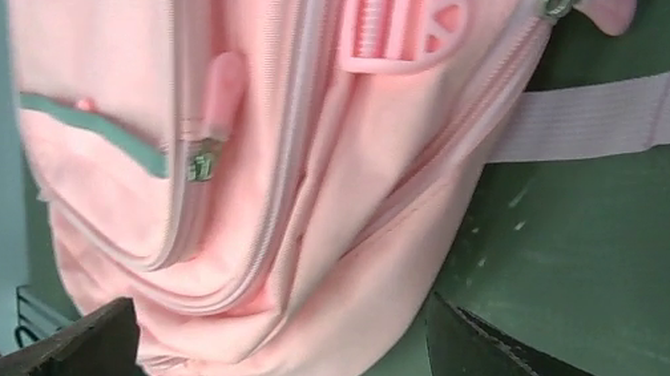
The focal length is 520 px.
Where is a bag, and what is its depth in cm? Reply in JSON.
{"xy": [267, 97], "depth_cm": 17.8}
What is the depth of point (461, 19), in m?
0.147
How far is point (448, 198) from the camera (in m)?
0.179
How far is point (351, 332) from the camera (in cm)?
22.1
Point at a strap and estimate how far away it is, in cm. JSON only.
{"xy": [634, 116], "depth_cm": 17.1}
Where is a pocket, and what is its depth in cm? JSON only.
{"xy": [132, 84], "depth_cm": 21.3}
